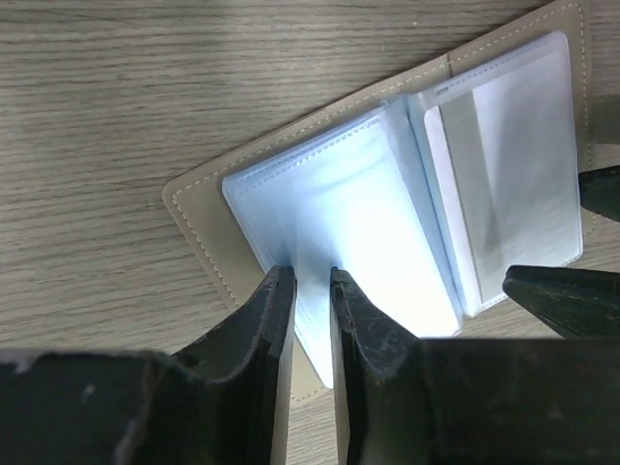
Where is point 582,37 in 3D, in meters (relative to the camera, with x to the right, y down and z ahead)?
(0.103, -0.073, 0.163)

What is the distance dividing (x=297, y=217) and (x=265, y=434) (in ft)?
0.289

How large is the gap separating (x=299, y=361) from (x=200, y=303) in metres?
0.048

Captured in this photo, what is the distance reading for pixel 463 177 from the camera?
0.155 m

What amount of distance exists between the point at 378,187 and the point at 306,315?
0.053 meters

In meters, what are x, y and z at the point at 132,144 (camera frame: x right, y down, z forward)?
(-0.051, -0.025, 0.129)

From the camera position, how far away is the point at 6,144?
0.391ft

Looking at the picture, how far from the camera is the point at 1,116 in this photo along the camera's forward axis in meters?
0.116

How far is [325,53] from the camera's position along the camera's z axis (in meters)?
0.136

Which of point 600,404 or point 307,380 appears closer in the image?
point 600,404

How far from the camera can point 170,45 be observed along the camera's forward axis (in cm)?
12.2

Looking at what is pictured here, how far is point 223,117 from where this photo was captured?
134mm

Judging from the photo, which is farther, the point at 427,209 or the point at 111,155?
the point at 427,209

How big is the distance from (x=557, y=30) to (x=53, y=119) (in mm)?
169

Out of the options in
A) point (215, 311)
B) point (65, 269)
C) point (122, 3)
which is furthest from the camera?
point (215, 311)

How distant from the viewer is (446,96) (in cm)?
14.3

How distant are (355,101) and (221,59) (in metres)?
0.044

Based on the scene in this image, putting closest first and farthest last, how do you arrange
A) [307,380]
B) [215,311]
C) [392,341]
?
1. [392,341]
2. [215,311]
3. [307,380]

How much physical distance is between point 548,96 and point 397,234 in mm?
73

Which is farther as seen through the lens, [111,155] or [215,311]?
[215,311]

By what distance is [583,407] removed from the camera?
0.102 feet

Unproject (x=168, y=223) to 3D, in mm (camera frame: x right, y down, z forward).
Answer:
(-44, -3, 141)

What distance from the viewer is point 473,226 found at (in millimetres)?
165
